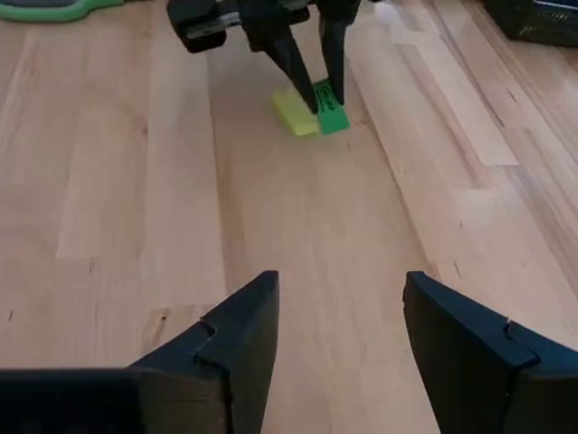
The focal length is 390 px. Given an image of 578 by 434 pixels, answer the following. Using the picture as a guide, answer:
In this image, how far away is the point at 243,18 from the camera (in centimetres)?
26.9

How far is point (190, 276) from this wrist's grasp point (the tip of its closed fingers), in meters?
0.14

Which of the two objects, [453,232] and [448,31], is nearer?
[453,232]

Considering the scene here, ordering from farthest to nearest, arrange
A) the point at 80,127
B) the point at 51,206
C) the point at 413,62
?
the point at 413,62, the point at 80,127, the point at 51,206

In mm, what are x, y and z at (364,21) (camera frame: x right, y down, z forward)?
(86, -222, 441)

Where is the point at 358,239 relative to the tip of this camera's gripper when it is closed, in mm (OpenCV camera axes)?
(32, -4, 158)

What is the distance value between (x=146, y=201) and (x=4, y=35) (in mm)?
197

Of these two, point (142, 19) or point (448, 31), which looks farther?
point (448, 31)

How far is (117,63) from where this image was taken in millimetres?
322

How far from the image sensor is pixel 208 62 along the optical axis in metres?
0.34

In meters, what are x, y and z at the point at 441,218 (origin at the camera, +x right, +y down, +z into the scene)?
(0.116, 0.001, 0.292)

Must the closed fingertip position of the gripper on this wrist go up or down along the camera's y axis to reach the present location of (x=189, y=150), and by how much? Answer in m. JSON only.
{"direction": "up", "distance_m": 0.067}

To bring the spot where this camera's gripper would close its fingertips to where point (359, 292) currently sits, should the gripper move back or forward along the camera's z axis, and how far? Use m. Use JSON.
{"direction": "forward", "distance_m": 0.135}

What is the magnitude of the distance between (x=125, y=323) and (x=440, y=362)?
0.568 feet

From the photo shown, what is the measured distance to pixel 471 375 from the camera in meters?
0.07

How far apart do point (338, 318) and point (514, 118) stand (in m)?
0.30

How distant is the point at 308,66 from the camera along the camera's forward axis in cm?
37.0

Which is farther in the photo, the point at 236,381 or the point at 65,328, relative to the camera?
the point at 65,328

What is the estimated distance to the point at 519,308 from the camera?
0.26 meters

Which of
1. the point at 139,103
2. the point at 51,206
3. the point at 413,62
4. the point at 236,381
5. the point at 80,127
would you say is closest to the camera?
the point at 236,381

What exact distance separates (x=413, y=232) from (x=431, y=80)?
0.20 m

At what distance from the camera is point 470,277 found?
0.874ft

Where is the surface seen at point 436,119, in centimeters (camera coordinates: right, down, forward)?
(13.9, -9.1, 36.1)

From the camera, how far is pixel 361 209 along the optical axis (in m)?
0.28

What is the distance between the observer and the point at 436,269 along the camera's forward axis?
0.27 meters

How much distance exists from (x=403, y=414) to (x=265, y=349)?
0.522 ft

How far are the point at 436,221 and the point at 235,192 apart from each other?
15.0 centimetres
